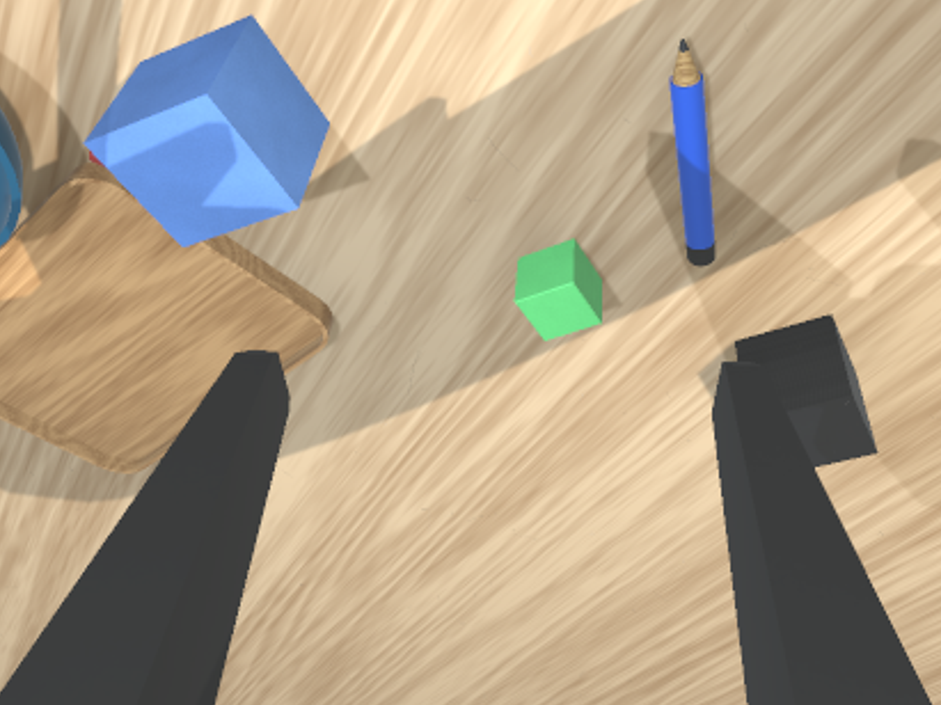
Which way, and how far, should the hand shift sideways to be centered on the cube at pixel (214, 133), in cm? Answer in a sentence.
Seen from the wrist camera, the cube at pixel (214, 133) is offset from the fingertips by 9.5 cm left.
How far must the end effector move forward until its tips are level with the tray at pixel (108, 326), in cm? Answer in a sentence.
Measured along the approach axis, the fingertips are short of the tray at pixel (108, 326) by 18.7 cm.
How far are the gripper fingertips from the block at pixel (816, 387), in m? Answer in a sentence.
From the fingertips, the distance to the block at pixel (816, 387) comes to 0.256 m.
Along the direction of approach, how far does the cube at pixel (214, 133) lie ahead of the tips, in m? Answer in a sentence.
Along where the gripper points, the separation between its tips and the cube at pixel (214, 133) is 0.138 m.
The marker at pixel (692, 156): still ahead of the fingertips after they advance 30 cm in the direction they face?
no
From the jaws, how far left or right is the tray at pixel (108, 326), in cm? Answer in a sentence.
To be in line with the tray at pixel (108, 326), the fingertips should slide 19.0 cm left.
